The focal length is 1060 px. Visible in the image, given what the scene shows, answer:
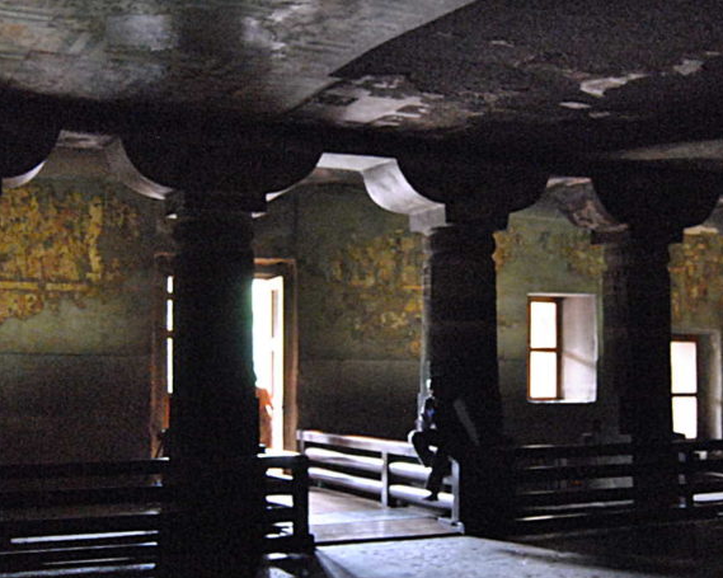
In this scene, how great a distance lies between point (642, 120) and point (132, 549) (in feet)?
16.4

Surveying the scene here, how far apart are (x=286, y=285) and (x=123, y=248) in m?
1.95

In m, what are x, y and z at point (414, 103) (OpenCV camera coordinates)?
(0.38, -1.33, 7.76)

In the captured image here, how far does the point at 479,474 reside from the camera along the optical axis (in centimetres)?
866

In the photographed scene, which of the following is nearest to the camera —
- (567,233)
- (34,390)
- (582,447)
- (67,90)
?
(67,90)

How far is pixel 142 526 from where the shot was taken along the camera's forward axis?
23.8ft

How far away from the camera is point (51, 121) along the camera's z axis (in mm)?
7568

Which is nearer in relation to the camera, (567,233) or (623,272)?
(623,272)

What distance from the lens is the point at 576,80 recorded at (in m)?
7.25

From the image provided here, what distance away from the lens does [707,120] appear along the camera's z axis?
27.7ft

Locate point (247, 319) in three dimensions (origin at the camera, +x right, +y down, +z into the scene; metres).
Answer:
(-0.90, 0.24, 8.32)

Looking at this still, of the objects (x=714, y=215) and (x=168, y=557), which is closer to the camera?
(x=168, y=557)

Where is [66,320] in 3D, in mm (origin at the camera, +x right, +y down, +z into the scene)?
(-3051, 329, 10910)

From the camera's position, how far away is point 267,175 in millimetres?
8345

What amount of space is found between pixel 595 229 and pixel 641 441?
6.96 ft

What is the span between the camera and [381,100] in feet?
25.2

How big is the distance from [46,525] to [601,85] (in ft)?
15.9

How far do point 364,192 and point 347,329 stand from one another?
5.34 feet

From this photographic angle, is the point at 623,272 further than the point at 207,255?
Yes

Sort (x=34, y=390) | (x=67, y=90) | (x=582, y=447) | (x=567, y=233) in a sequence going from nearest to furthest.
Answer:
(x=67, y=90) < (x=582, y=447) < (x=34, y=390) < (x=567, y=233)

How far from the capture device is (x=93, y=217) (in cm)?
1111

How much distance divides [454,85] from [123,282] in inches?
205

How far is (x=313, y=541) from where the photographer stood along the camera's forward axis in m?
7.68
